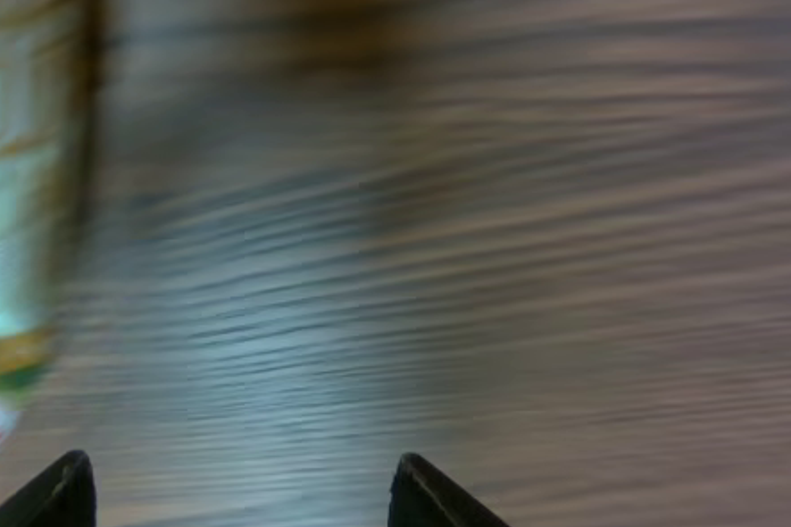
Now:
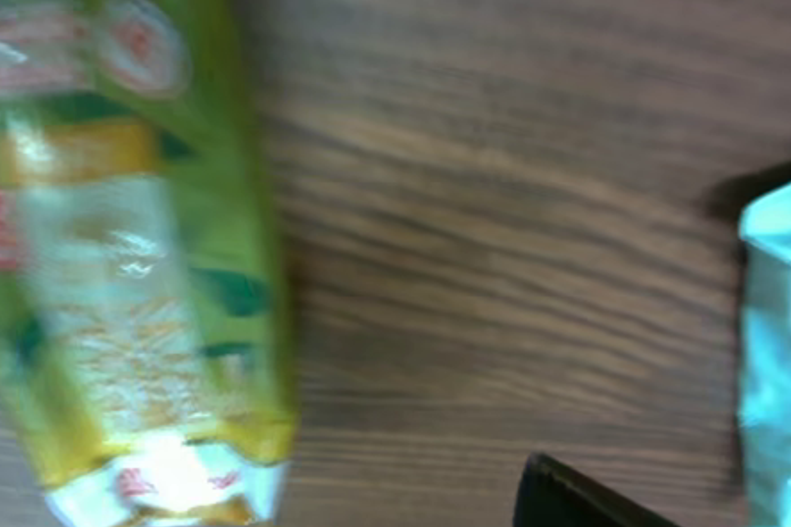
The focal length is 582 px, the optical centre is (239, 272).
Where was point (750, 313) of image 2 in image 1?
out of view
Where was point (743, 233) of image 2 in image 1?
out of view
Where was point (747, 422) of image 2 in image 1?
out of view
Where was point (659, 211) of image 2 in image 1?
out of view
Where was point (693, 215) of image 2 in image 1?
out of view
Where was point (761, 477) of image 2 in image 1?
out of view
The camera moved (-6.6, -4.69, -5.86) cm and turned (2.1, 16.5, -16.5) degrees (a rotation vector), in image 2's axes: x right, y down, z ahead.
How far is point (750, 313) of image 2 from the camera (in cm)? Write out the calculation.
In image 1: out of view, so can't triangulate
Estimated depth ≈ 16.4 cm
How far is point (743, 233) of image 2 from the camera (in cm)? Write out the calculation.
In image 1: out of view, so can't triangulate
Estimated depth ≈ 14.6 cm
